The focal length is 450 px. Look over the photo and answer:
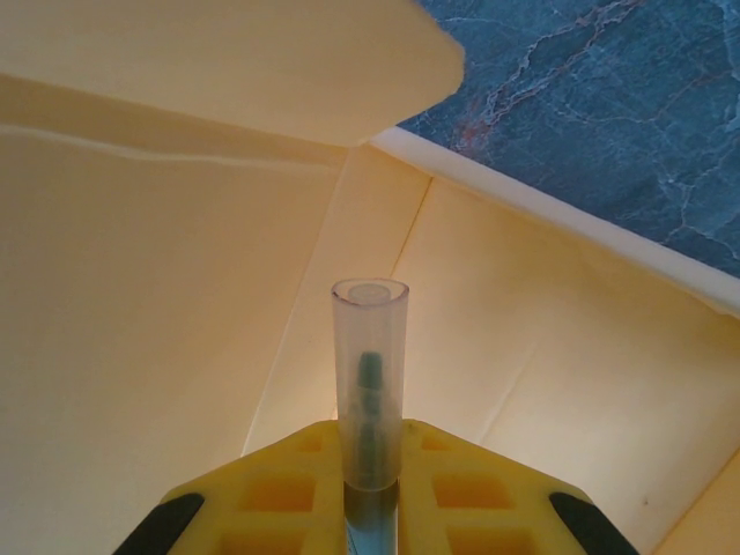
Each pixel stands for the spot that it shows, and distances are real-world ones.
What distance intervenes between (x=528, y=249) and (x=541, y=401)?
0.04 metres

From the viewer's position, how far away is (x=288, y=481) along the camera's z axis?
0.235ft

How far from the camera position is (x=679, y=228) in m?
0.11

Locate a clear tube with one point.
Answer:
(370, 347)

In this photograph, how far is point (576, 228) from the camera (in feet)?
0.39

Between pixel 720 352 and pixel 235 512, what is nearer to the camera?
pixel 235 512

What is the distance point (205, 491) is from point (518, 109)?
0.12 metres

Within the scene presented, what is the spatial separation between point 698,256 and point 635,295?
16mm

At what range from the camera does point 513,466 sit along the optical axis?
0.235 ft

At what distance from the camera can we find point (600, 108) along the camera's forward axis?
114 mm

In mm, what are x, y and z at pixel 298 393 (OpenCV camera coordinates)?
(-20, 31, 118)

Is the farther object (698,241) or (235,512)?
(698,241)

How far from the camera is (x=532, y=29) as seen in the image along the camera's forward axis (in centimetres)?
12.0

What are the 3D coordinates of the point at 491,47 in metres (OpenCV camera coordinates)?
(0.033, -0.063, 0.126)

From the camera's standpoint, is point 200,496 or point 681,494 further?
point 681,494

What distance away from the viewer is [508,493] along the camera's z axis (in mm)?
67

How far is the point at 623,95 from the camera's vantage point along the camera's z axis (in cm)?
11.1

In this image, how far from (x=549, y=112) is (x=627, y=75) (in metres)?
0.02
